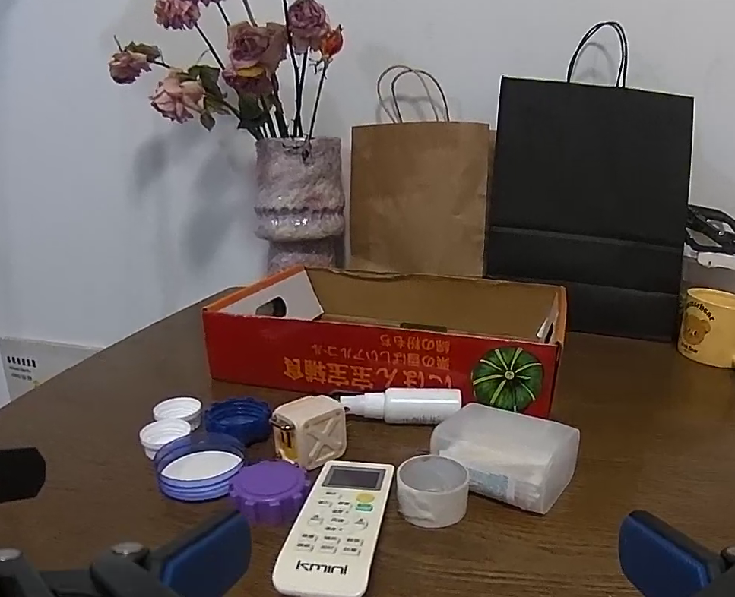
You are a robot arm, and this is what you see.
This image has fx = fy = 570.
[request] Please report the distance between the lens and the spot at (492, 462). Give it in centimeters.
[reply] 33.4
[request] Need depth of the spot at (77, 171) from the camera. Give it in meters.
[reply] 1.050
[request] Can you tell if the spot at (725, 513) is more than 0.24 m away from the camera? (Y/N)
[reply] Y
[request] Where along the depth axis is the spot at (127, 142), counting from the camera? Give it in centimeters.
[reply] 99.8
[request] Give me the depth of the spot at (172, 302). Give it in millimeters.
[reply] 1047
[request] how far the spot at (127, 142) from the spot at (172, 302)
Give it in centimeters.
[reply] 32.8
